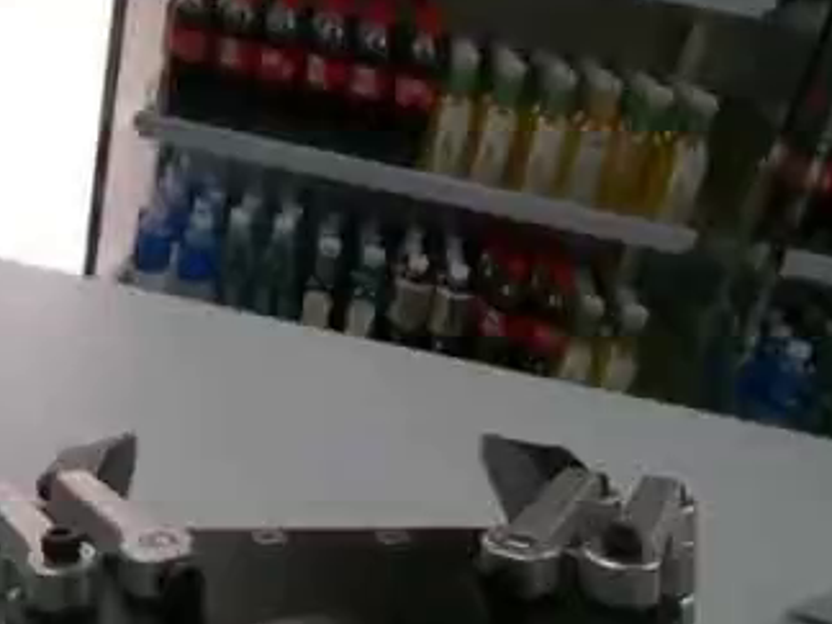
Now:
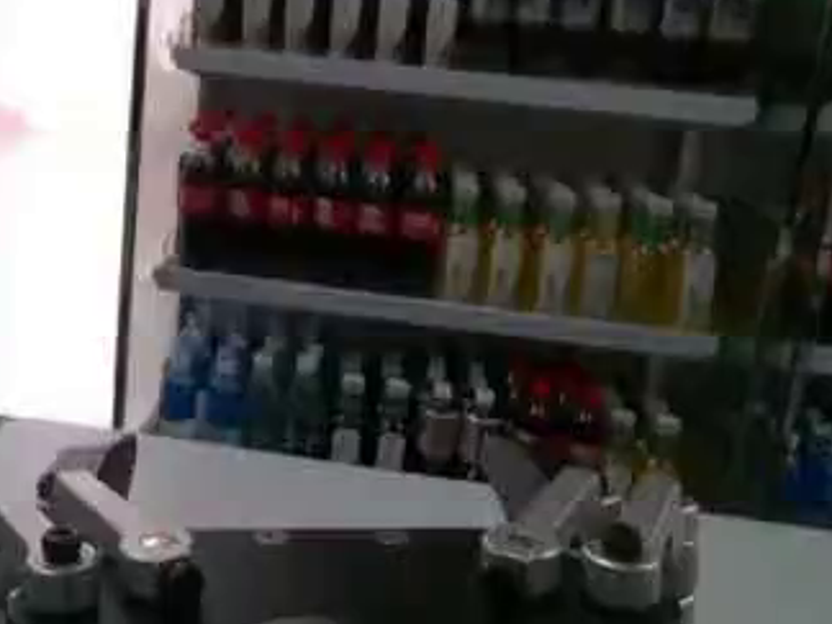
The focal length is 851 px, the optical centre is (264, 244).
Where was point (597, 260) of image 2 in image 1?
[588, 145]
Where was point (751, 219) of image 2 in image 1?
[749, 117]
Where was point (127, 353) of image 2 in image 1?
[102, 198]
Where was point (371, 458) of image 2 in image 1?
[340, 322]
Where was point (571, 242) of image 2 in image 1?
[565, 124]
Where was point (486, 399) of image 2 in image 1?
[460, 274]
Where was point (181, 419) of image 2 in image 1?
[153, 270]
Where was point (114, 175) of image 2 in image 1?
[97, 14]
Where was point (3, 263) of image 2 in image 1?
out of view
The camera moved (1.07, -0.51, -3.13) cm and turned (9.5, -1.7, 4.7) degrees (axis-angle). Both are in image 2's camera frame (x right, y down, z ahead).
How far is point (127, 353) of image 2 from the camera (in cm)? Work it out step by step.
Match in image 1: (102, 198)
Lens distortion: small
Without the rotation = (102, 198) rotated by (-9.5, 1.7, -4.7) degrees = (130, 352)
Shift in x = 130 - 127 = 3 px, too small to triangulate
Estimated depth ~ 134.5 cm
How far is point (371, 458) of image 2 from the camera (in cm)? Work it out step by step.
Match in image 1: (340, 322)
Lens distortion: small
Without the rotation = (340, 322) rotated by (-9.5, 1.7, -4.7) degrees = (380, 460)
Shift in x = 380 - 371 = 9 px, too small to triangulate
Estimated depth ~ 142.8 cm
